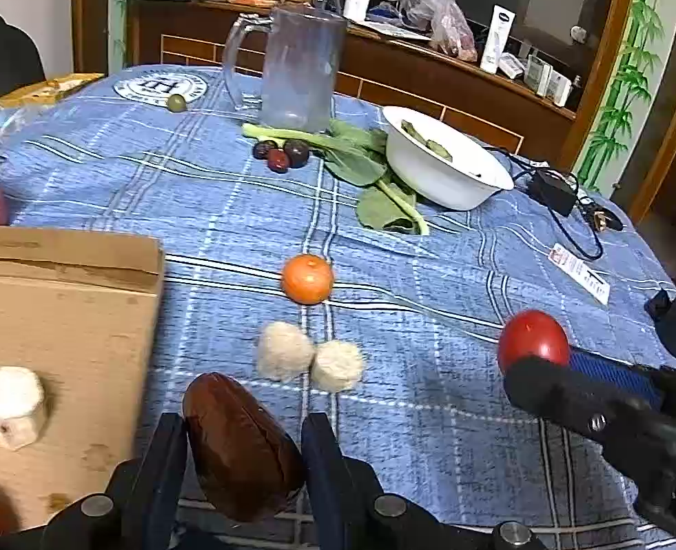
Q: What depth does the camera see the dark brown date seen at (242, 449) at? Report lengths in m.
A: ~0.099 m.
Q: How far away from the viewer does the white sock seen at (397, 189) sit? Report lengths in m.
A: No white sock in this image.
Q: How far back from the lens is the spot at (23, 191)? Report lengths in m.
A: ~0.278 m.
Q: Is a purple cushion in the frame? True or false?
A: False.
